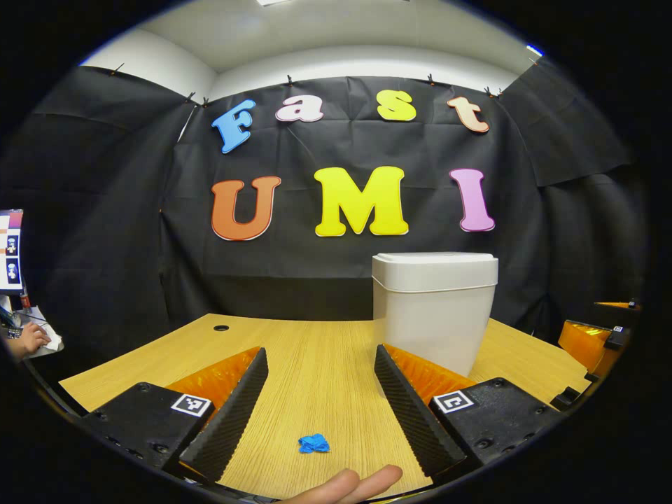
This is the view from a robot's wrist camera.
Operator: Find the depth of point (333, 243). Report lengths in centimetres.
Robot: Somewhere near 77.2 cm.
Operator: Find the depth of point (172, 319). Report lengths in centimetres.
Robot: Somewhere near 74.5 cm.
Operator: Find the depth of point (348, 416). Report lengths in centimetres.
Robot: Somewhere near 26.3 cm.
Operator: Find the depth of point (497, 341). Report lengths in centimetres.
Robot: Somewhere near 45.2 cm.
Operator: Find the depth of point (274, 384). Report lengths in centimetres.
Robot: Somewhere near 34.8 cm.
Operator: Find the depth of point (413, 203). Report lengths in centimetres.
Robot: Somewhere near 76.3 cm.
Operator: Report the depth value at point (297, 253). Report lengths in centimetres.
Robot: 77.2 cm.
